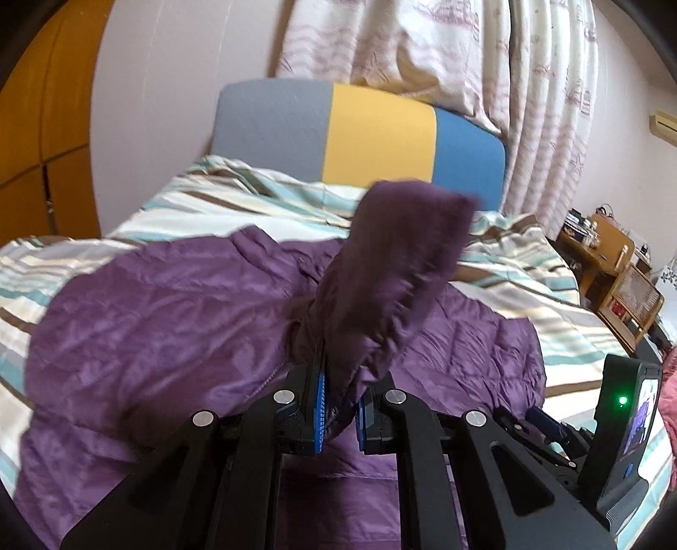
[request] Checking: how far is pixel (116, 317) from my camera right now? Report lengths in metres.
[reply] 0.177m.
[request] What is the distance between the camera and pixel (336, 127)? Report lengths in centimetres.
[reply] 73.8cm.
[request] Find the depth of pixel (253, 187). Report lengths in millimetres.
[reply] 705mm.
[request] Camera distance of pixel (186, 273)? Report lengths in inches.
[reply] 9.5in.
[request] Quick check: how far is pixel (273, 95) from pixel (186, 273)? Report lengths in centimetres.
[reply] 74.7cm.
